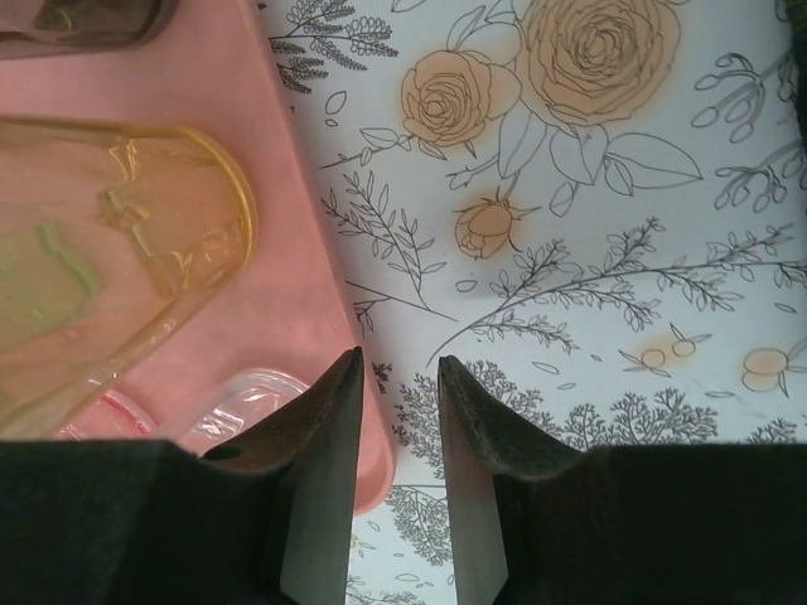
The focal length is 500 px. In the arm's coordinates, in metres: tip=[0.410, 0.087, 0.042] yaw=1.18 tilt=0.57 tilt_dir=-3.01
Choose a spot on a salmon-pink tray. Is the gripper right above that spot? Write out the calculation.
Salmon-pink tray: at (206, 76)
Where the gripper would land: (425, 327)
Gap right in the picture ≈ -0.071 m
Gap up in the picture ≈ 0.081 m
Picture right, in the arm's axes = (cos(yaw), sin(yaw)) = (cos(1.18), sin(1.18)) = (0.381, 0.925)
Picture up, in the arm's axes = (-sin(yaw), cos(yaw)) = (-0.925, 0.381)
Move = gap right * picture right + gap up * picture up = -0.071 * (0.381, 0.925) + 0.081 * (-0.925, 0.381) = (-0.102, -0.035) m
New position = tip + move = (0.410, 0.087) + (-0.102, -0.035) = (0.308, 0.052) m
Distance to move = sqrt((-0.102)^2 + (-0.035)^2) = 0.108 m
Lined up (within 0.02 m)? 0.108 >= 0.02, so no
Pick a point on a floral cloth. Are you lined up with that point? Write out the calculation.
Floral cloth: at (564, 182)
Where the gripper would land: (425, 327)
Gap right in the picture ≈ 0.041 m
Gap up in the picture ≈ 0.053 m
Picture right, in the arm's axes = (cos(yaw), sin(yaw)) = (cos(1.18), sin(1.18)) = (0.381, 0.925)
Picture up, in the arm's axes = (-sin(yaw), cos(yaw)) = (-0.925, 0.381)
Move = gap right * picture right + gap up * picture up = 0.041 * (0.381, 0.925) + 0.053 * (-0.925, 0.381) = (-0.033, 0.058) m
New position = tip + move = (0.410, 0.087) + (-0.033, 0.058) = (0.377, 0.145) m
Distance to move = sqrt((-0.033)^2 + 0.058^2) = 0.067 m
Lined up (within 0.02 m)? 0.067 >= 0.02, so no
